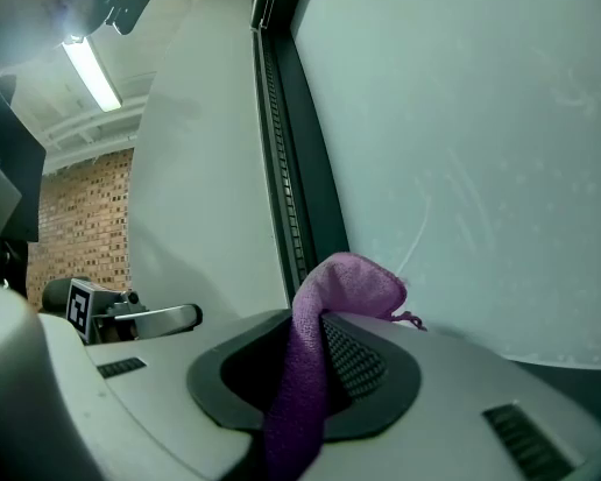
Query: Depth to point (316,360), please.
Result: 89 millimetres
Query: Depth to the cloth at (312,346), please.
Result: 92 millimetres
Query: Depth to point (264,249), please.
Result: 336 millimetres
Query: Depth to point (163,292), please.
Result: 280 millimetres
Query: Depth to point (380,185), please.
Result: 181 millimetres
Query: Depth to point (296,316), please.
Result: 100 millimetres
